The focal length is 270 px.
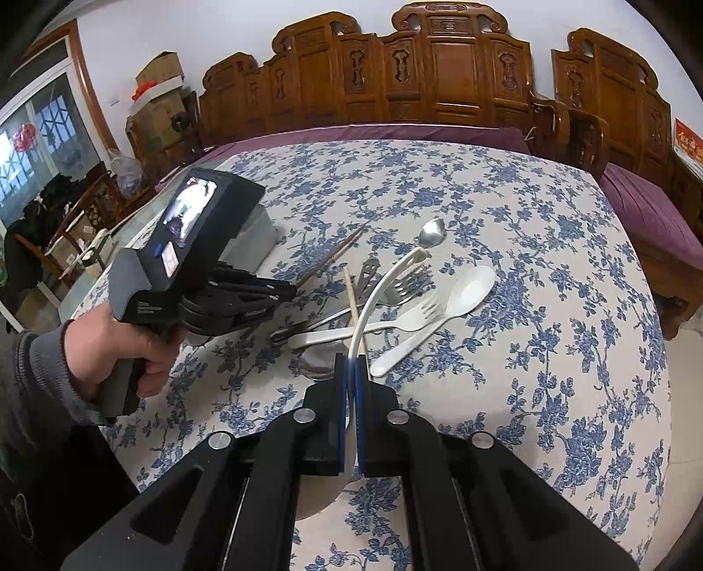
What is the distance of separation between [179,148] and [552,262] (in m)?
2.144

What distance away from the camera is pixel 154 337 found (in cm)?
14.2

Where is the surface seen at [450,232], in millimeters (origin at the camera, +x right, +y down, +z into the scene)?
(128, -82, 322)

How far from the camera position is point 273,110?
1.276 m

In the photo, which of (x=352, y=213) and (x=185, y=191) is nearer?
(x=185, y=191)

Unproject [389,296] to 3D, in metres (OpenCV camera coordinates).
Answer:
(0.040, 0.000, 0.273)

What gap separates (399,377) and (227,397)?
16.4 centimetres

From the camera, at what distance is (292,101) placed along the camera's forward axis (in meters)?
1.198

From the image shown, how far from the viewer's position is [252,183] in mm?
151

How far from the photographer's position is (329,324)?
26.7 cm

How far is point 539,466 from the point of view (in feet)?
0.455

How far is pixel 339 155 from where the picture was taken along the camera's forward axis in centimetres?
56.3

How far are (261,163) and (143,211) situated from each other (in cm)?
49.4

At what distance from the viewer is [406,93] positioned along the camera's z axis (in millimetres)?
957

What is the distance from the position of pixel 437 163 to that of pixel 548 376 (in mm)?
427

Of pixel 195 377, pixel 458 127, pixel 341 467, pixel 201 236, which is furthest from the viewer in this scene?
pixel 458 127

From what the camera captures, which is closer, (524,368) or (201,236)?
(201,236)
